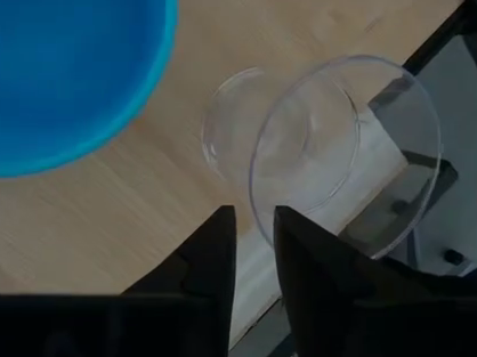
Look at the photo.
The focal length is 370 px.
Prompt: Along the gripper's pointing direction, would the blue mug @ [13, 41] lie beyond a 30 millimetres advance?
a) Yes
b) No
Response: a

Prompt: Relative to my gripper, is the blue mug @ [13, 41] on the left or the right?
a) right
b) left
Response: b

